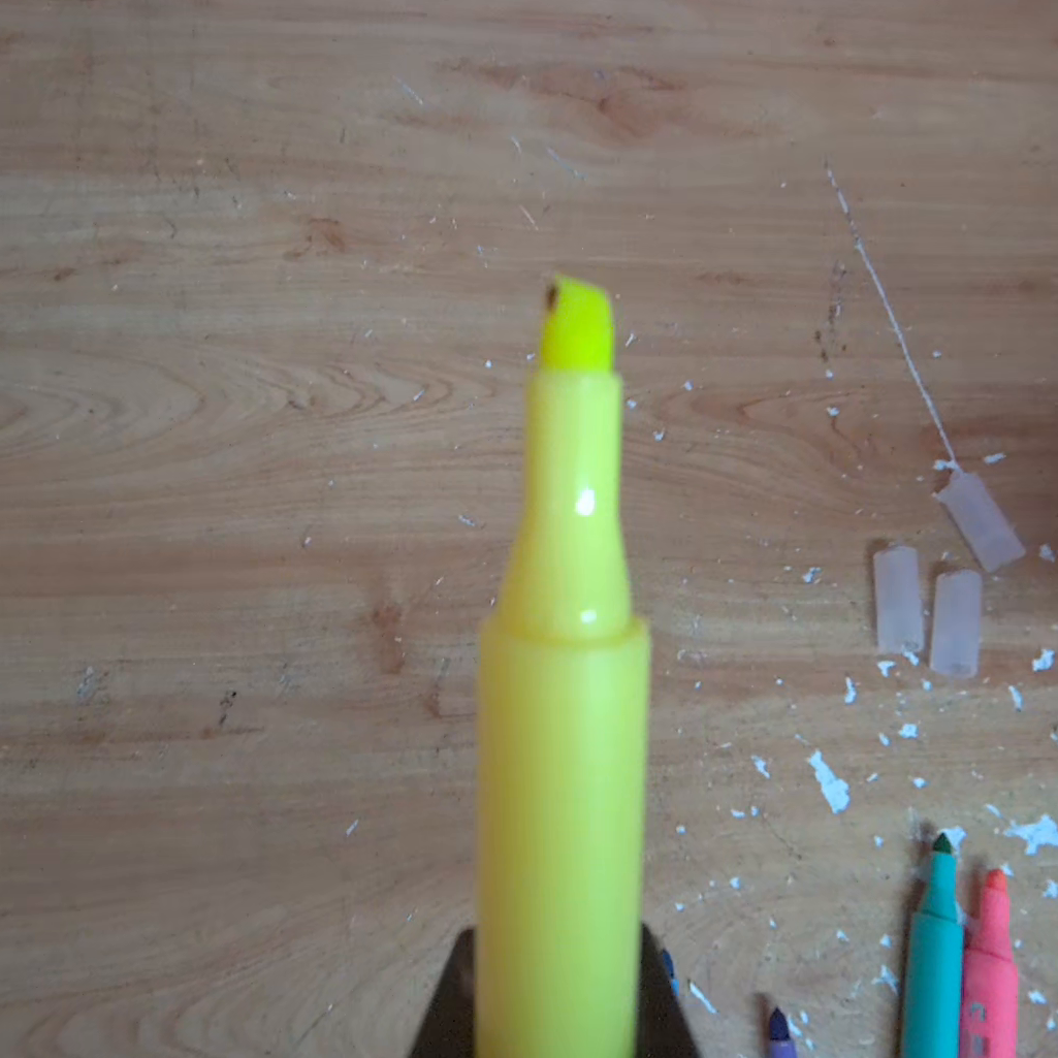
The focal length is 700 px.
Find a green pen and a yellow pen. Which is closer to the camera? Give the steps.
Green pen: pixel (931, 993), depth: about 21.6 cm
Yellow pen: pixel (567, 649), depth: about 5.5 cm
Comparison: 5.5 < 21.6
Answer: yellow pen
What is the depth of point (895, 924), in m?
0.233
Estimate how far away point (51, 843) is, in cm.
22.4
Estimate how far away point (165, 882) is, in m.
0.222
